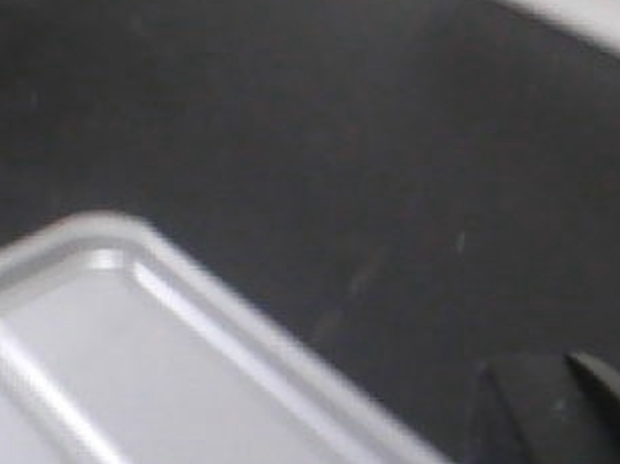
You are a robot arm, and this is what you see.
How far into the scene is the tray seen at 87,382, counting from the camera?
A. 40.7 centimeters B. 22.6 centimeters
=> B. 22.6 centimeters
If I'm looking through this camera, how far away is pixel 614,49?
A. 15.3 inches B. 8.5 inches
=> A. 15.3 inches
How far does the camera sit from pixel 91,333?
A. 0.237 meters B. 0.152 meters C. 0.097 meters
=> A. 0.237 meters
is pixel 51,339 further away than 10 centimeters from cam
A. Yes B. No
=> A. Yes
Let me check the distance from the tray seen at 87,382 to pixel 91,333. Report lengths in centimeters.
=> 1.5 centimeters
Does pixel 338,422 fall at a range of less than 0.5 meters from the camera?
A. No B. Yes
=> B. Yes
